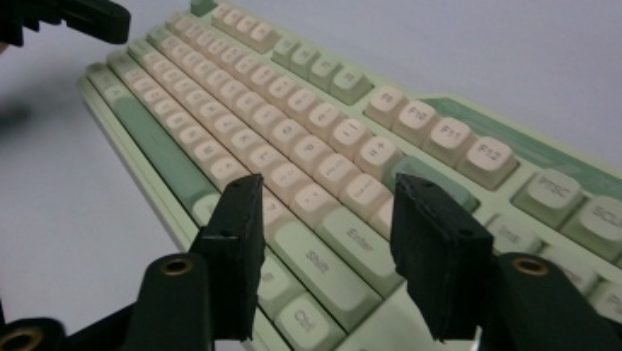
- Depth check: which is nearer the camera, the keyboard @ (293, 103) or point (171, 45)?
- the keyboard @ (293, 103)
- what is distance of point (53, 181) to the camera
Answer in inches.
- 9.7 in
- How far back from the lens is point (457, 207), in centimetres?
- 8.1 cm
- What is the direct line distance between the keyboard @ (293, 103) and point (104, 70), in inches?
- 6.7 in
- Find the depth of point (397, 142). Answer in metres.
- 0.180 m
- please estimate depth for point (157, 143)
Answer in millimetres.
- 210 mm
